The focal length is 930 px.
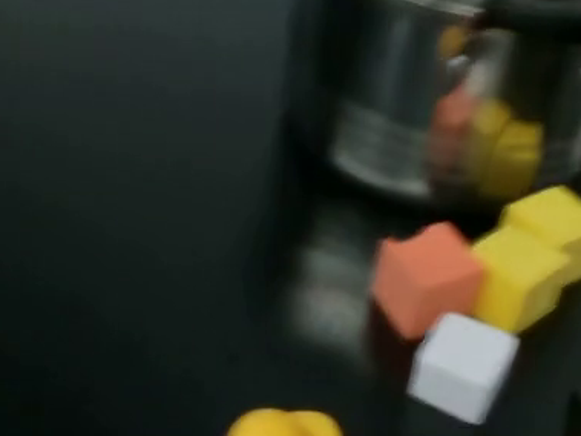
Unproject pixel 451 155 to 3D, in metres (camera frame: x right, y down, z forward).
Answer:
(0.081, -0.031, 0.468)

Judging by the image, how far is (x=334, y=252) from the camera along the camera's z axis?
46.9cm

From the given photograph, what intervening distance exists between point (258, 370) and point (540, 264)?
5.38 inches

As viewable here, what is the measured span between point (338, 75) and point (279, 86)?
0.099 metres

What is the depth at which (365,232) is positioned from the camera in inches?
18.98

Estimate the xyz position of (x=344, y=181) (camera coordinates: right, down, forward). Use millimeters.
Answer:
(29, -20, 506)

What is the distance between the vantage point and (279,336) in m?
0.425

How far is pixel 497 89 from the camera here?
0.441m

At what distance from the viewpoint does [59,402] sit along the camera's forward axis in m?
0.388

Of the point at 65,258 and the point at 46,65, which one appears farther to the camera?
the point at 46,65

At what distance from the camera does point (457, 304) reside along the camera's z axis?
425 millimetres

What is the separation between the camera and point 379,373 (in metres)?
0.415

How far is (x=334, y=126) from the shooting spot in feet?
1.611

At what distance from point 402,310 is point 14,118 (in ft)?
0.809

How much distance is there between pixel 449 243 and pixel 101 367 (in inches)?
6.56

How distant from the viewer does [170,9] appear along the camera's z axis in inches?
24.42

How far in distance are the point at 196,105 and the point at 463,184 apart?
166mm

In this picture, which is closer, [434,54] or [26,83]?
[434,54]

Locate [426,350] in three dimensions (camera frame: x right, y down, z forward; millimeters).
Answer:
(58, 56, 397)

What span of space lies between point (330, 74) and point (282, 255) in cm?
9.7

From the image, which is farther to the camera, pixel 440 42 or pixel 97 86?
pixel 97 86
